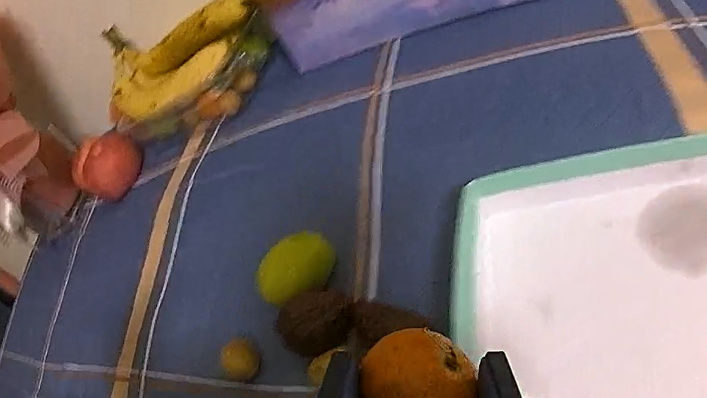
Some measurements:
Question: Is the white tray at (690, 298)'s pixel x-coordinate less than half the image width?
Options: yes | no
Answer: no

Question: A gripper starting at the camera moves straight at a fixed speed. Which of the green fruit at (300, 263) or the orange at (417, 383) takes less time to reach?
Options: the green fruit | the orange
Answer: the orange

